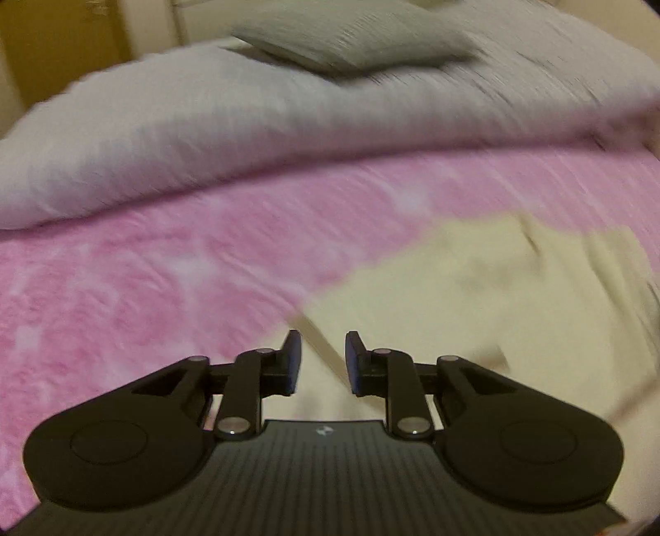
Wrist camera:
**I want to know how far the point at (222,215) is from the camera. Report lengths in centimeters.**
34.6

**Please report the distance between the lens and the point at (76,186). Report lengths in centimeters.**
32.8

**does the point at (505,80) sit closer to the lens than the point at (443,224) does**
No

